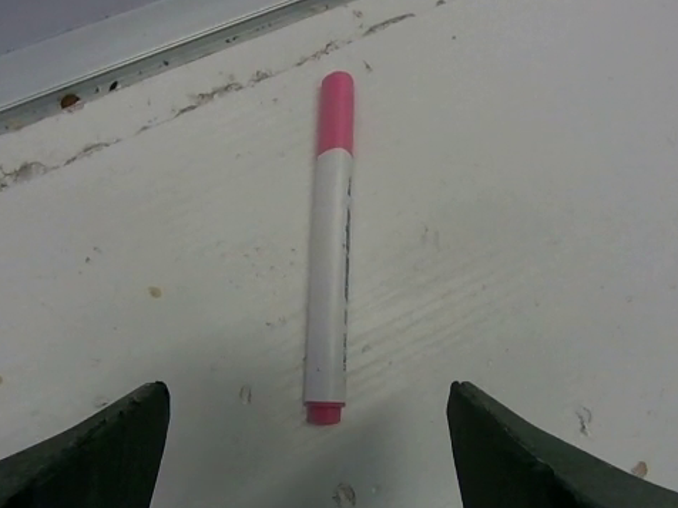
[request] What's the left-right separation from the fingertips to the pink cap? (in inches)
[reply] 0.2 inches right
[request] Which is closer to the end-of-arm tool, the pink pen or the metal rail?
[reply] the pink pen
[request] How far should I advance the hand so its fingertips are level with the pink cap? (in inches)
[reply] ~3.9 inches
